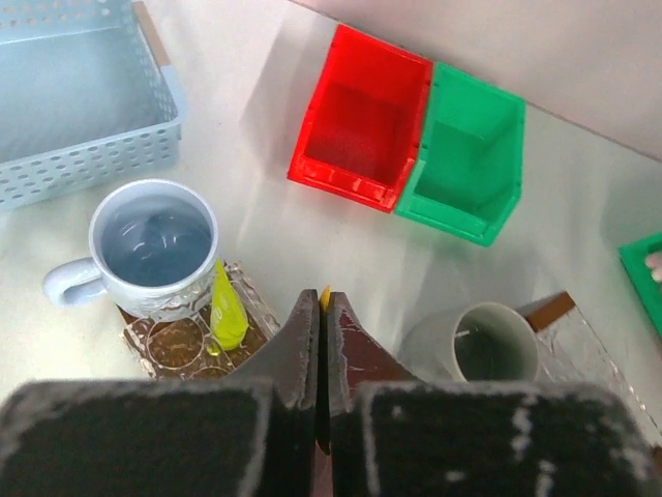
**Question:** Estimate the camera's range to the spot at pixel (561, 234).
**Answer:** 58.2 cm

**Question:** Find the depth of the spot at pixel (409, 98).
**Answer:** 53.8 cm

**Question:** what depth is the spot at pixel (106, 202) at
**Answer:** 32.8 cm

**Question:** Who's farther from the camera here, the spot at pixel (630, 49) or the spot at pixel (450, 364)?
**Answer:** the spot at pixel (630, 49)

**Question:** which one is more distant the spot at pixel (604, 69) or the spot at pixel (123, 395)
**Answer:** the spot at pixel (604, 69)

